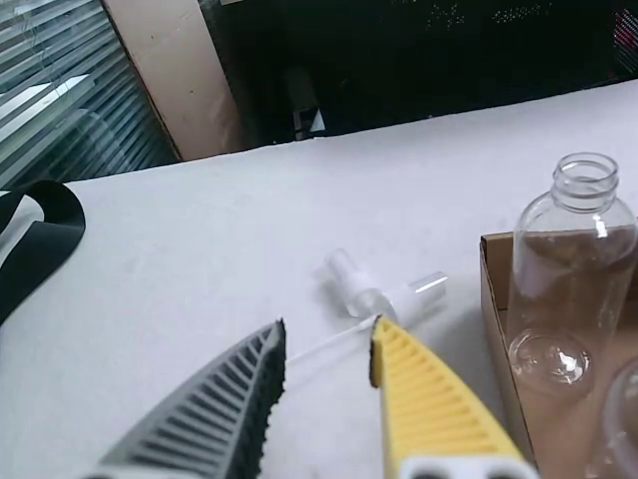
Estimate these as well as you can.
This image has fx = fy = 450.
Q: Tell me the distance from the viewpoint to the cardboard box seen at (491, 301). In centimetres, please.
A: 22.0 cm, roughly.
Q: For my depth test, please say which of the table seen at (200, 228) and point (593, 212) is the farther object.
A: The table seen at (200, 228) sits farther back.
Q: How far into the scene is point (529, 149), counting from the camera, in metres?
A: 0.379 m from the camera.
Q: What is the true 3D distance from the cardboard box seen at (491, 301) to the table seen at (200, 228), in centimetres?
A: Around 26.4 cm.
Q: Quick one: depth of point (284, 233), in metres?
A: Somewhere near 0.366 m.
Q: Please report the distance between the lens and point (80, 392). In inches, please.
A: Maybe 11.3 in.
